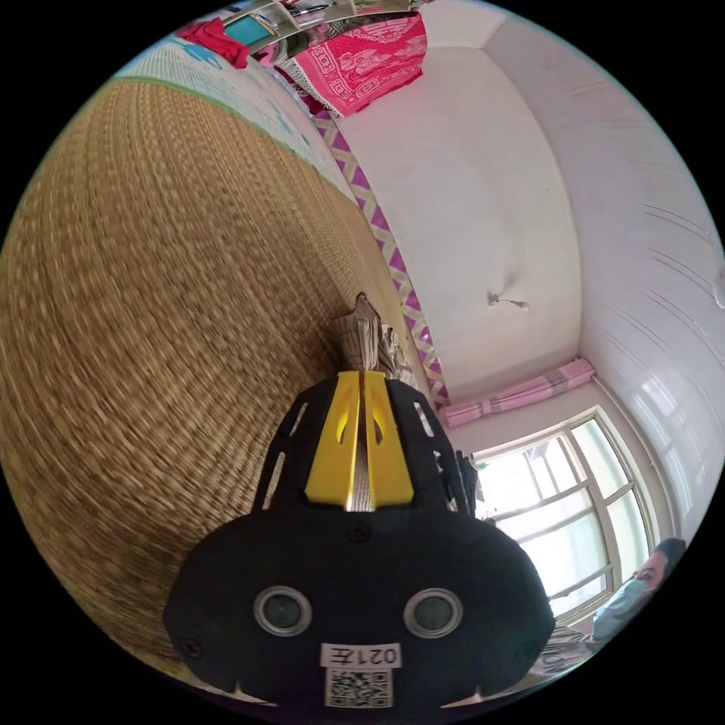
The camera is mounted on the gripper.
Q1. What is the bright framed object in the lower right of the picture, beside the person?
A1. It is a window with several glass panes.

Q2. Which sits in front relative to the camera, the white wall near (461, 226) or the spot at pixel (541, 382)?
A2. white wall near (461, 226)

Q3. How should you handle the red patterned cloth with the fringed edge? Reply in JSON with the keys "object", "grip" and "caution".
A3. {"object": "red patterned cloth", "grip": "pinch a fold of the fabric gently between the jaws", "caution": "lift slowly so the fringe does not snag"}

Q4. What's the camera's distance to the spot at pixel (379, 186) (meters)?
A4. 1.86

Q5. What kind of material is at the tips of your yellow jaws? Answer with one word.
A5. Fabric

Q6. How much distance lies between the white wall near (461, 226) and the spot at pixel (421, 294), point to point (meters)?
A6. 1.00

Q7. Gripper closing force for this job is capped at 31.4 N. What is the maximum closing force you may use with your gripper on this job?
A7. The closing force may not go above 31.4 N.

